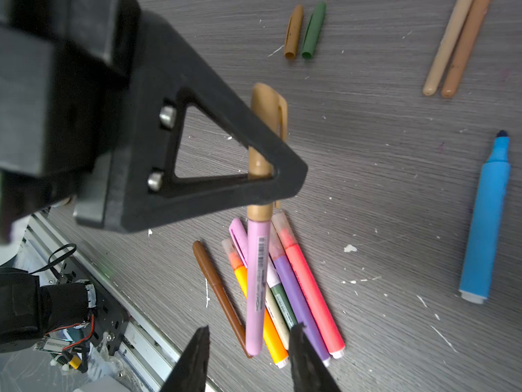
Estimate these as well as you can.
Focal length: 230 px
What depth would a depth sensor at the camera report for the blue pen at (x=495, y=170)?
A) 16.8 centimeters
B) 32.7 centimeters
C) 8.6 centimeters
A) 16.8 centimeters
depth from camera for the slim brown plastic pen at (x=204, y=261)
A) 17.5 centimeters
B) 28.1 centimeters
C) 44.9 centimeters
B) 28.1 centimeters
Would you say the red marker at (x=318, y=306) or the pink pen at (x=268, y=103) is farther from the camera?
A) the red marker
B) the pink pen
A) the red marker
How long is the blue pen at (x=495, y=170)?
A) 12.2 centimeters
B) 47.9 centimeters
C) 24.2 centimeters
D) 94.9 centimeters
A) 12.2 centimeters
